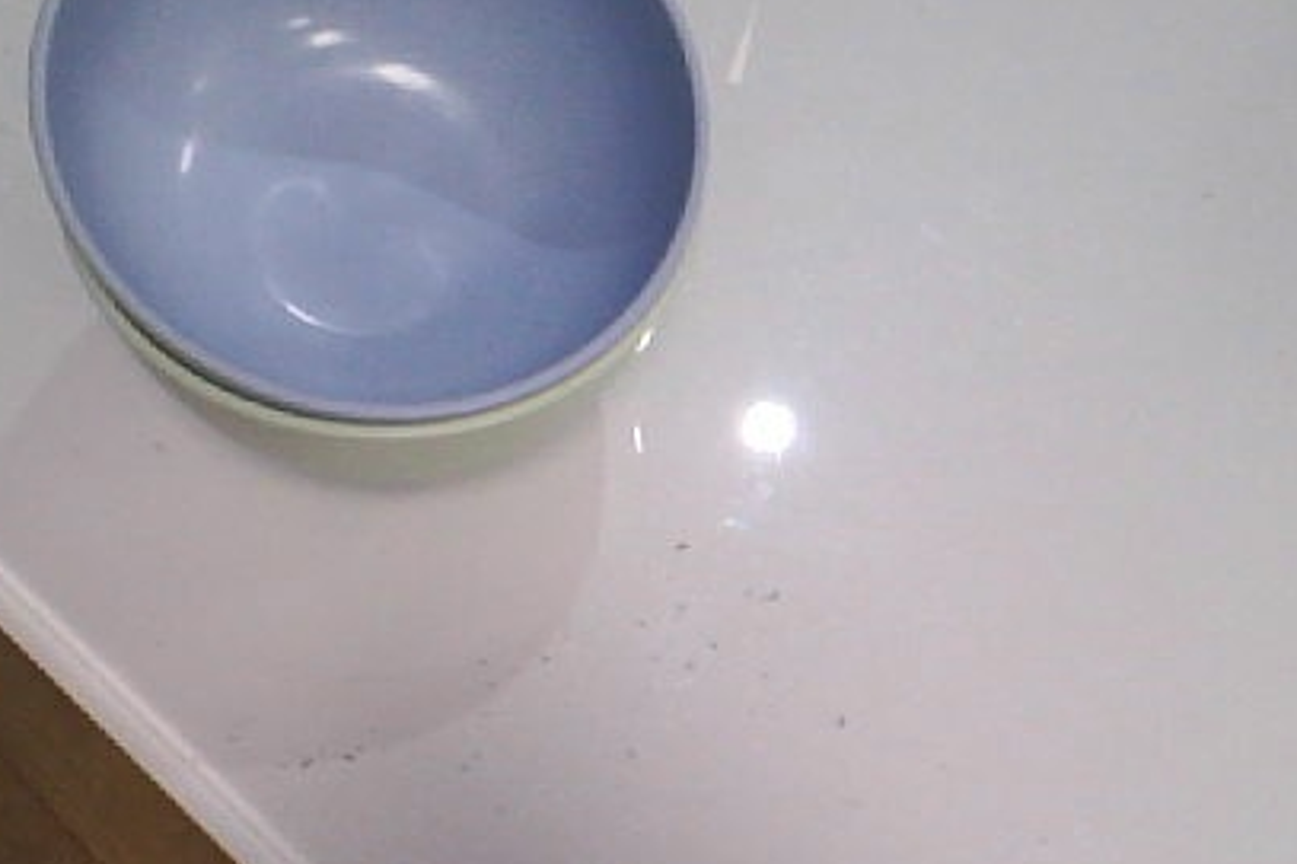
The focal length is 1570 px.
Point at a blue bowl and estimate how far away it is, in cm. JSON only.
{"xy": [368, 119], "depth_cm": 37.1}
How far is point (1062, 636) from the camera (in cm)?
35.6
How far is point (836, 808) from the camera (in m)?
0.336
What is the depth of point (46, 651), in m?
0.343
